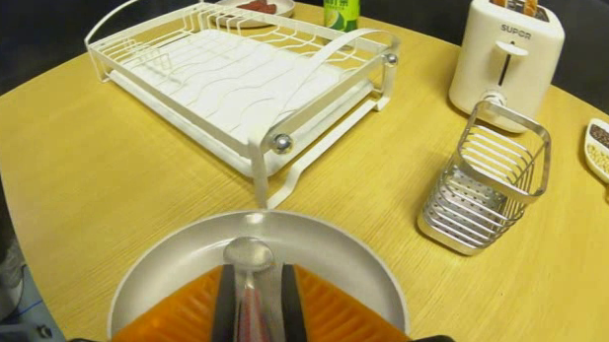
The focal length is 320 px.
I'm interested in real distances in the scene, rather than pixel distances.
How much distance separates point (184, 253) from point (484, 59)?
37.9 cm

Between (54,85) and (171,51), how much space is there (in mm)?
252

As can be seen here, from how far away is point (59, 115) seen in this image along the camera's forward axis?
38.4cm

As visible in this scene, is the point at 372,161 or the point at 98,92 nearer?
the point at 372,161

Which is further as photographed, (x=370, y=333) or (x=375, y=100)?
(x=375, y=100)

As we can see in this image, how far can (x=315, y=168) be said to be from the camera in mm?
322

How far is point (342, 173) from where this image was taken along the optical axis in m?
0.314

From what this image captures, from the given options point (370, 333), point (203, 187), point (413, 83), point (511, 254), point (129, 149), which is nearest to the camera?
point (370, 333)

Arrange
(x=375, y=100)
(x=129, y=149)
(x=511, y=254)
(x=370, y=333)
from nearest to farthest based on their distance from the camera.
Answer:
1. (x=370, y=333)
2. (x=511, y=254)
3. (x=129, y=149)
4. (x=375, y=100)

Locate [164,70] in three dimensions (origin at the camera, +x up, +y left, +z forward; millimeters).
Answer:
(177, 214, 442)

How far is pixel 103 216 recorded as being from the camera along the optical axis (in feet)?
0.861

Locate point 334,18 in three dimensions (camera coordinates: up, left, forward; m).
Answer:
(0.276, -0.054, 0.460)

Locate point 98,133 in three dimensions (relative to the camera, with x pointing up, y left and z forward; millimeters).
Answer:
(52, 267, 356)

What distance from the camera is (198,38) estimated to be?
1.691ft

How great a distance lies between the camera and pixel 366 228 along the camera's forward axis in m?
0.265

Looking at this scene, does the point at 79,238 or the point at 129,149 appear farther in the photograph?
the point at 129,149

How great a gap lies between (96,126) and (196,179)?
0.654ft

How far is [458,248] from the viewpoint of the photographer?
0.770 ft

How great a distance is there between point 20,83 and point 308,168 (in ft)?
3.071

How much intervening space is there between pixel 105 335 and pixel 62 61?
3.124 ft

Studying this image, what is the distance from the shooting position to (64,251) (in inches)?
8.91

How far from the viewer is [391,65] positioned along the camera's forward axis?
0.339 metres

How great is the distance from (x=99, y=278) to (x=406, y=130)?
0.361m
